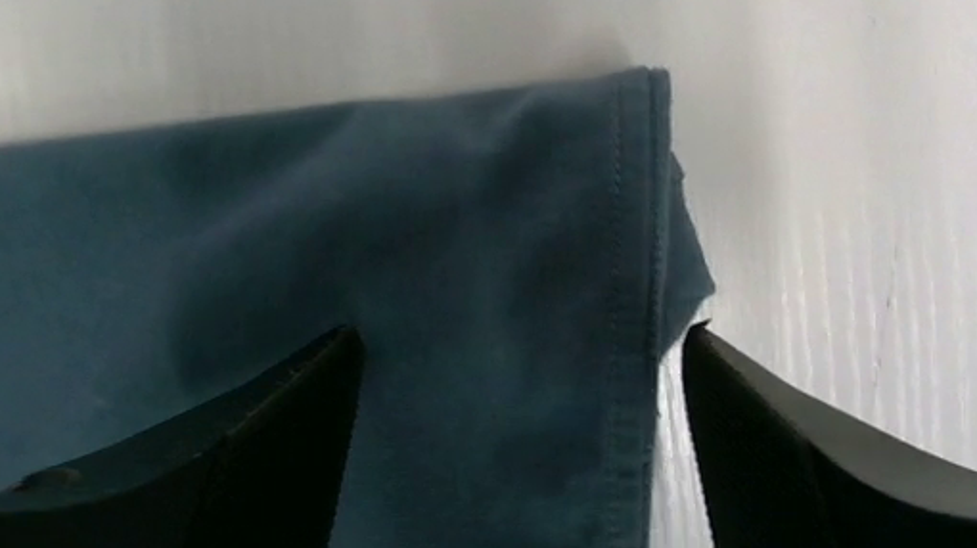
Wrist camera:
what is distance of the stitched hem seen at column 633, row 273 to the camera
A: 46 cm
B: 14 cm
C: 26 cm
B
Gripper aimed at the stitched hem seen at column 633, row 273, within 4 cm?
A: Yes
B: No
A
